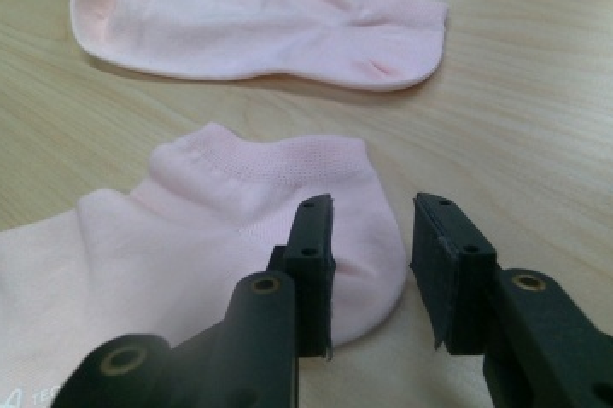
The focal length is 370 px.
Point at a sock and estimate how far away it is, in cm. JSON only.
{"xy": [362, 45], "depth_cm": 18.0}
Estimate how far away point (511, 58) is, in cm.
16.8
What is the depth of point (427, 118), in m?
0.151
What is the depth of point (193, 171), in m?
0.138
